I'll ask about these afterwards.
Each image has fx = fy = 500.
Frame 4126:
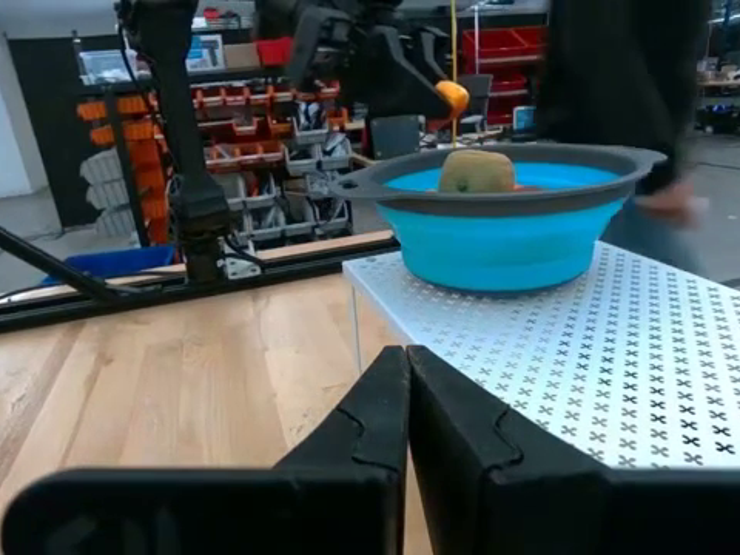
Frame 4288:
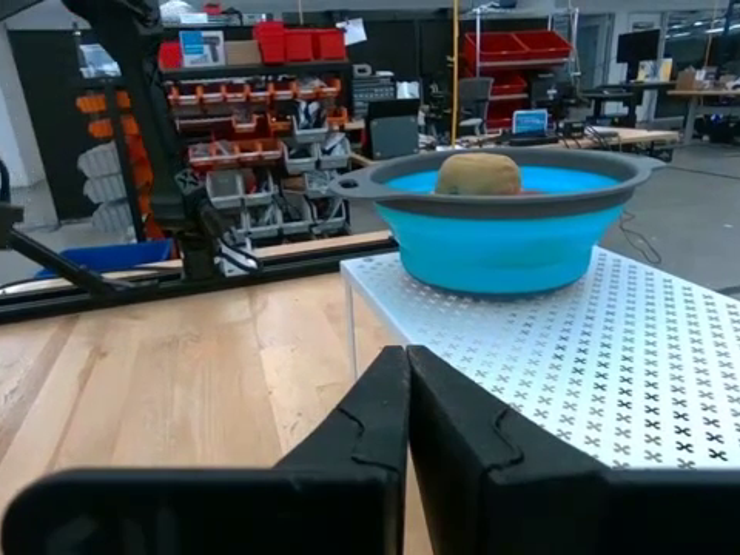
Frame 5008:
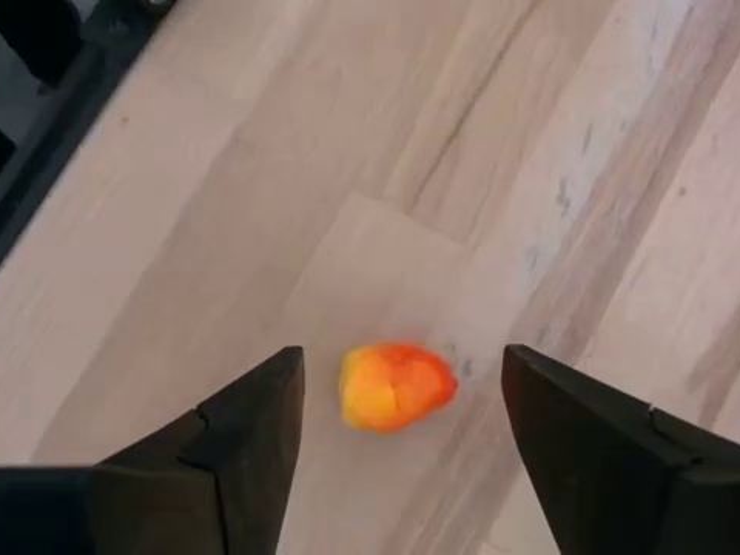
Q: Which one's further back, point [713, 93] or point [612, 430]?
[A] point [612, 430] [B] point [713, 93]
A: B
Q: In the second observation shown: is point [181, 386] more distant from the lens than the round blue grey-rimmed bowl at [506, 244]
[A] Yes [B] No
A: A
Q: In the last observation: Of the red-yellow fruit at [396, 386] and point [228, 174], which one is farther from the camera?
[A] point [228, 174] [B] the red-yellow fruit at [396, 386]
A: A
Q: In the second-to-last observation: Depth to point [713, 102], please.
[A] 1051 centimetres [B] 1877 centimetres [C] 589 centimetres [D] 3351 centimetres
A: C
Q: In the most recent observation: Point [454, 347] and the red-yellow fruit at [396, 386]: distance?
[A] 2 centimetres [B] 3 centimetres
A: B
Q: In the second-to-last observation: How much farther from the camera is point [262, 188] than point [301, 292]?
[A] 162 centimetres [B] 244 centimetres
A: A
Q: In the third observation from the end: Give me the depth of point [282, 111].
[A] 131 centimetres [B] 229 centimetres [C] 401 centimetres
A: B
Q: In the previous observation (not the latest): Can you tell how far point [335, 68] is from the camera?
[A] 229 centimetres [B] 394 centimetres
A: A
